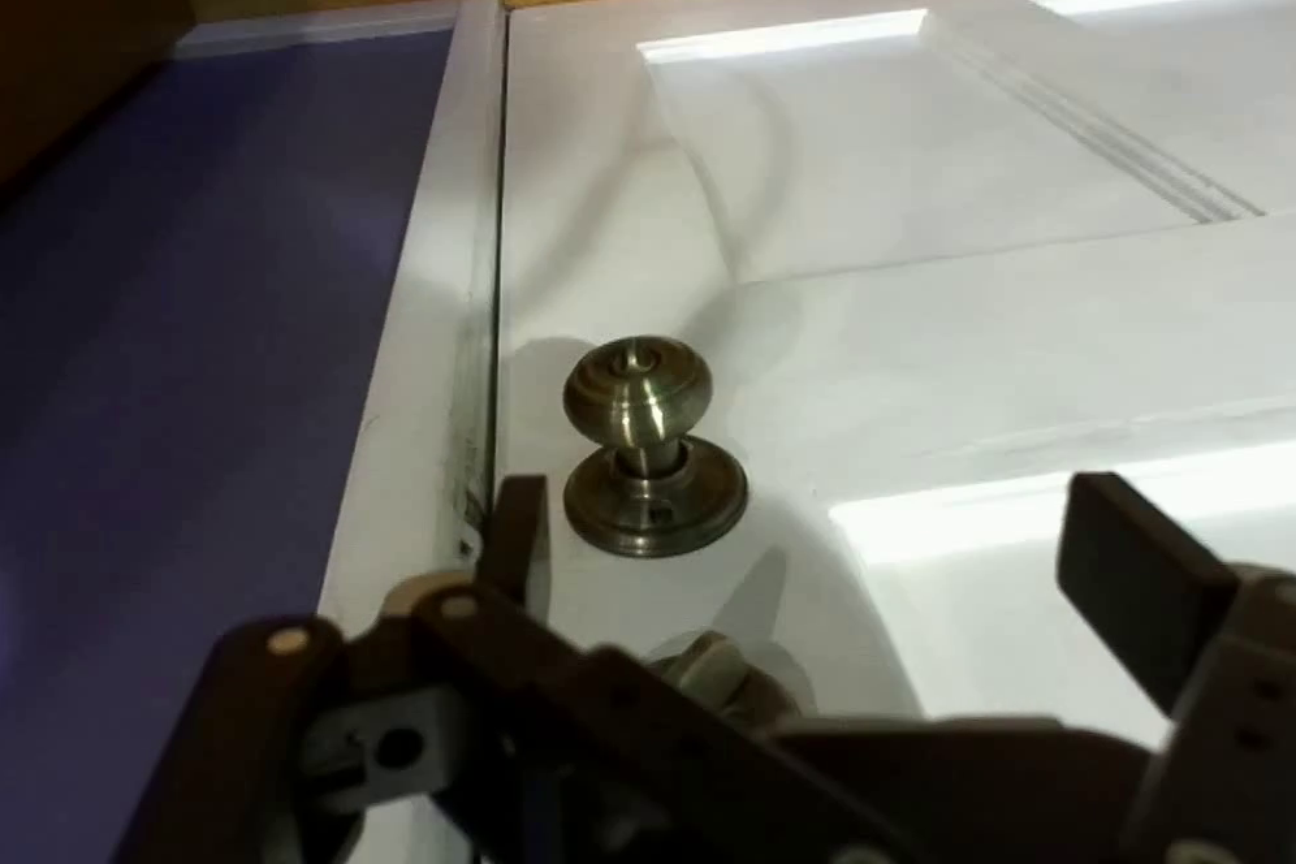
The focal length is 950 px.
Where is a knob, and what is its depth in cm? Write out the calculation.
Pixel: (656, 491)
Edges: (655, 337), (655, 556)
Apparent span = 556 − 337 = 219 px
Physical span ≈ 7.6 cm
Distance = focal length × physical span / apparent span = 950 × 7.6 / 219 = 33.0 cm
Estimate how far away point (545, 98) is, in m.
0.80
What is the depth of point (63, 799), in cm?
27.6
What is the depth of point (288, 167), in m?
0.71
